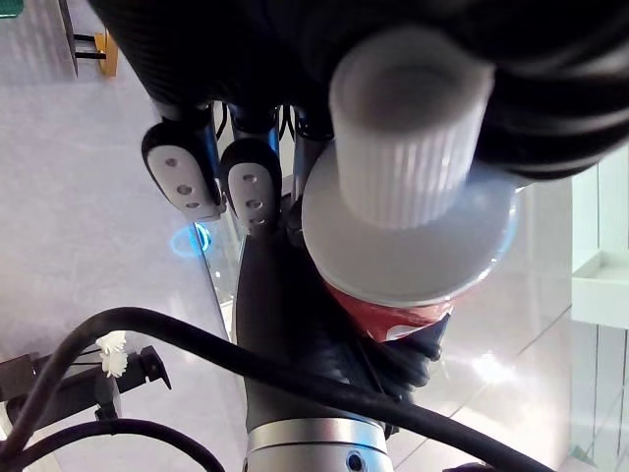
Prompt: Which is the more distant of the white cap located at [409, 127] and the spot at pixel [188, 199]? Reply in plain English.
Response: Depth comparison of the white cap located at [409, 127] and the spot at pixel [188, 199]: the farther is the spot at pixel [188, 199].

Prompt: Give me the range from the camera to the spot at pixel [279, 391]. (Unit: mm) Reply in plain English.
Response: The spot at pixel [279, 391] is at a depth of 89 millimeters.

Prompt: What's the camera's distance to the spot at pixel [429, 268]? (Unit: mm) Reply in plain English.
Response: The camera is separated from the spot at pixel [429, 268] by 82 millimeters.

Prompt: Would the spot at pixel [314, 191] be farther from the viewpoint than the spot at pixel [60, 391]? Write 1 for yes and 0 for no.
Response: 0

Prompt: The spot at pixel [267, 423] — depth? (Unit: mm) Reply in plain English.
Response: In camera coordinates, the spot at pixel [267, 423] has a depth of 88 millimeters.

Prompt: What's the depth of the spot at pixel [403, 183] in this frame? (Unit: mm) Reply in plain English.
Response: The distance between the lens and the spot at pixel [403, 183] is 64 millimeters.

